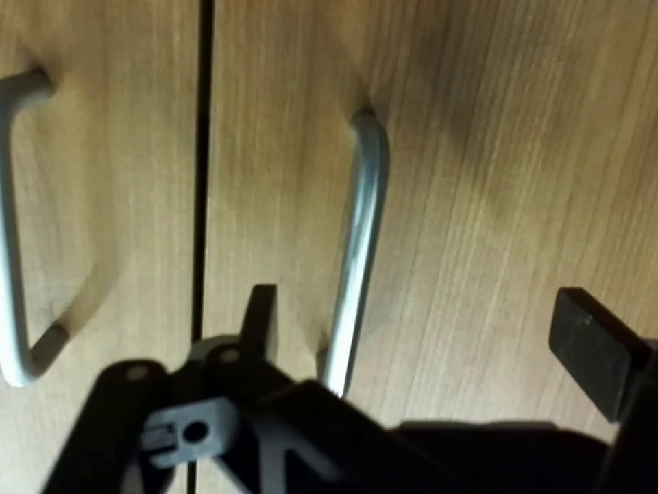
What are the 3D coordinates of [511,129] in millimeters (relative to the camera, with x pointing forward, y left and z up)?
(176, -64, 41)

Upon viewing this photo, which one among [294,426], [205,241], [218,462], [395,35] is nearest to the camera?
[294,426]

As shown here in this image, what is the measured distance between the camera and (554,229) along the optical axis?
0.191 m

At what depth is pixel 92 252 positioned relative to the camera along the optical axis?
18.7cm

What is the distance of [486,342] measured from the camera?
20.9 cm

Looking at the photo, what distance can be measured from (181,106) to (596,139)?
144mm

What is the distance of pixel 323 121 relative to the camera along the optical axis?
17.2cm

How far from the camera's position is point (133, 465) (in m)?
0.083

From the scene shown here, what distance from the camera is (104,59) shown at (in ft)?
0.535

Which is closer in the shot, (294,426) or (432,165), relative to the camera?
(294,426)

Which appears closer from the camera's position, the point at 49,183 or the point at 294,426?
the point at 294,426

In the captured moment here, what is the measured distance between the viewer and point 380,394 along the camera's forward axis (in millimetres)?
216

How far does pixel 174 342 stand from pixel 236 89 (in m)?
0.104

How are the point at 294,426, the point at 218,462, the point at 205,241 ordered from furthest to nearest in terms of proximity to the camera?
the point at 205,241 > the point at 218,462 > the point at 294,426

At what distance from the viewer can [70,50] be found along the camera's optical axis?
0.162m

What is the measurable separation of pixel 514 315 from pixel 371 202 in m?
0.092

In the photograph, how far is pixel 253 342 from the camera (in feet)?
0.399

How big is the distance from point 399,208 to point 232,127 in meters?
0.066

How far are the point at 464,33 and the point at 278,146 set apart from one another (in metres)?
0.071

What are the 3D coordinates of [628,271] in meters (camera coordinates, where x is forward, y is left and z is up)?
(0.199, -0.118, -0.010)

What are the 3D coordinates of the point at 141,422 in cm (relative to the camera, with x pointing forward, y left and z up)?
(9.1, 3.4, -3.2)
